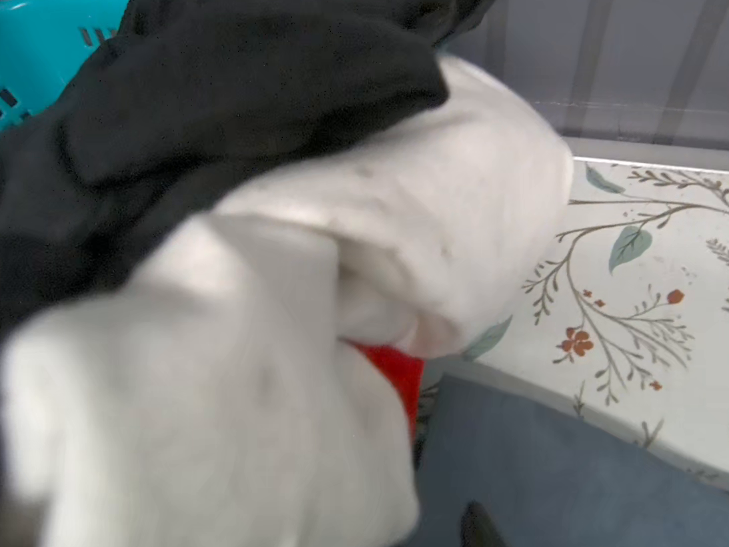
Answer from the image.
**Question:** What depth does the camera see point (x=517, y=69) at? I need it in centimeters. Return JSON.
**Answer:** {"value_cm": 29}

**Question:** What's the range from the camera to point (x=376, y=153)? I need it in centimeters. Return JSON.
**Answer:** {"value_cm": 8}

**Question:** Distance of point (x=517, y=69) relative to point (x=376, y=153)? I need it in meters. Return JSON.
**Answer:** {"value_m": 0.25}

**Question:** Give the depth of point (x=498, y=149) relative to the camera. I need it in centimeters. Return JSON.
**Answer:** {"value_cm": 10}

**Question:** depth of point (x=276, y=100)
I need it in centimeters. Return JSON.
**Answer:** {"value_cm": 7}

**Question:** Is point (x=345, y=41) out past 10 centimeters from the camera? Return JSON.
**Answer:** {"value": false}

